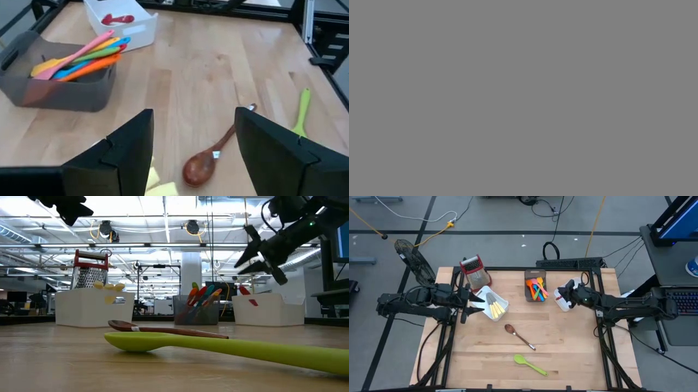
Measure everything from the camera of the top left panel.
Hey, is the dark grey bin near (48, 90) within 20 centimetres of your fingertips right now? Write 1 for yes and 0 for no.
0
